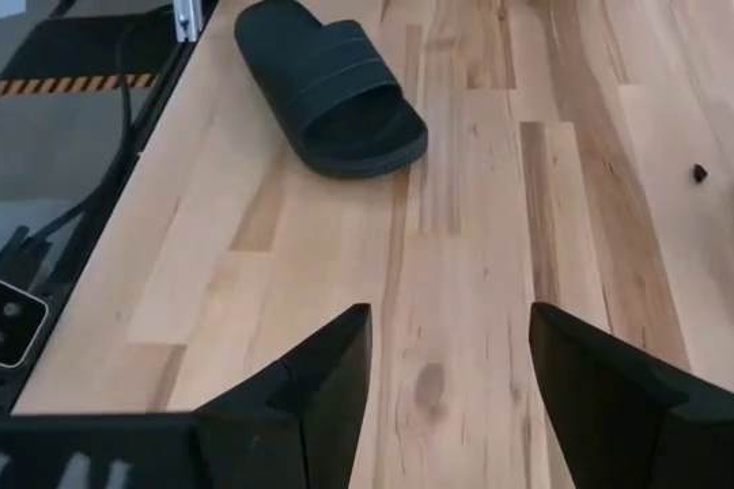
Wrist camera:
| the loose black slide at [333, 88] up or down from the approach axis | up |
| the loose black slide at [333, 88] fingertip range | 26.1 centimeters |
